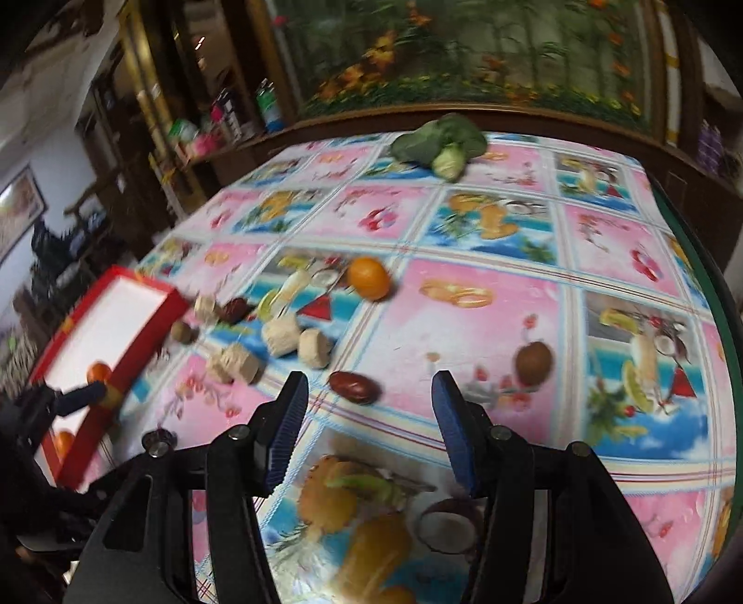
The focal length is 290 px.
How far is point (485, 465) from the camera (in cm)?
6.6
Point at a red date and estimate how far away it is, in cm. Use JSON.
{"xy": [354, 387], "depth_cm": 15.2}
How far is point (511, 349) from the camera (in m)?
0.161
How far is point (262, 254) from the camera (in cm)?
29.6
